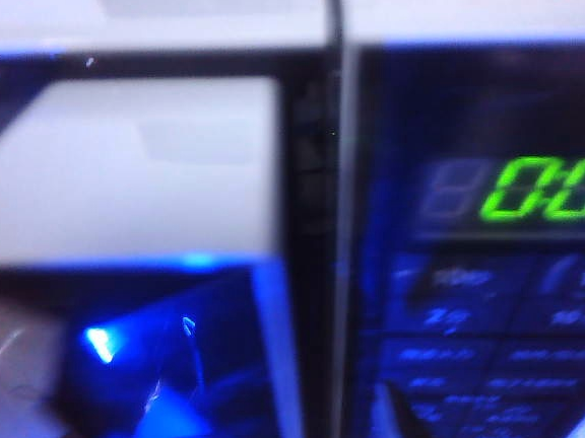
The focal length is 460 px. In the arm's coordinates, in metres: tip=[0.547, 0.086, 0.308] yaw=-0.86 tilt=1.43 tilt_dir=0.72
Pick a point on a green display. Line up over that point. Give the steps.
Green display: pixel (554, 189)
Spot straight below the gripper: (256, 385)
Error right in the picture ≈ 0.054 m
Error up in the picture ≈ 0.013 m
Picture right, in the arm's axes = (cos(yaw), sin(yaw)) = (cos(-0.86), sin(-0.86)) = (0.652, -0.758)
Picture up, in the arm's axes = (-sin(yaw), cos(yaw)) = (0.758, 0.652)
Move = error right × picture right + error up × picture up = 0.054 × (0.652, -0.758) + 0.013 × (0.758, 0.652) = (0.045, -0.032) m
New position = tip + move = (0.547, 0.086) + (0.045, -0.032) = (0.592, 0.054) m
Distance to move = √(0.045² + (-0.032)²) = 0.055 m
Lined up before moving (within 0.02 m)? 0.055 ≥ 0.02, so no
